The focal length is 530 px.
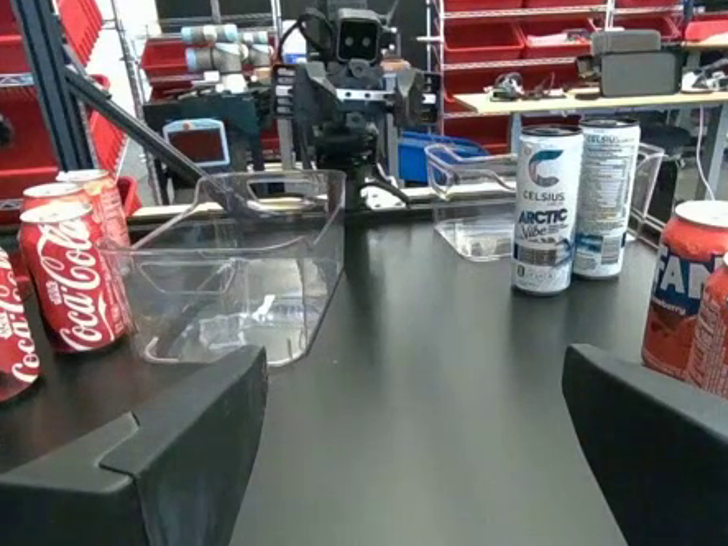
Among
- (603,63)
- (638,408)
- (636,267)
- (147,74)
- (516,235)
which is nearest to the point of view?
(638,408)

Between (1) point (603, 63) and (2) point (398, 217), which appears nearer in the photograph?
(2) point (398, 217)

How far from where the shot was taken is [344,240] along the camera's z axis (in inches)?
27.38

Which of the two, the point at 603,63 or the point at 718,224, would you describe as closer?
the point at 718,224

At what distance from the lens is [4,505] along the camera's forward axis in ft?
0.130

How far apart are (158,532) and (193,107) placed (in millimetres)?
2988

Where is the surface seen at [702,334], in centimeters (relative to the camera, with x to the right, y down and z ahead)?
(18.3, 3.3, 28.5)

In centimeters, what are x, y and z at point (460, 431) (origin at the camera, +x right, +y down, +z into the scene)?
(6.4, 10.5, 35.1)

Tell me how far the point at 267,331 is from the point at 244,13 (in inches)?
130.37

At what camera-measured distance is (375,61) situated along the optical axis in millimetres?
575

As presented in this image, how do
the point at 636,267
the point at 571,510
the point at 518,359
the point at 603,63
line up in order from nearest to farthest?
the point at 571,510, the point at 518,359, the point at 636,267, the point at 603,63

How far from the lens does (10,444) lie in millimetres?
364

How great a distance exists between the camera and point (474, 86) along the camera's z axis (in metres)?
3.149

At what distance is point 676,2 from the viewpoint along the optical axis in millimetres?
3031

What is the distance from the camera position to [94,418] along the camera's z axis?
38.5cm

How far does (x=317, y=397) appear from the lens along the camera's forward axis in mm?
395

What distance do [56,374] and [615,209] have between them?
527mm

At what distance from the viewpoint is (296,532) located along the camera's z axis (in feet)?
0.937

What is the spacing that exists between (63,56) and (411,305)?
0.542 metres

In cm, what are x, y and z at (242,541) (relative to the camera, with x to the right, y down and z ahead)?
(-6.5, 14.2, 28.1)

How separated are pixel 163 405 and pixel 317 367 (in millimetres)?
358

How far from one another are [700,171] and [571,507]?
114.33 inches
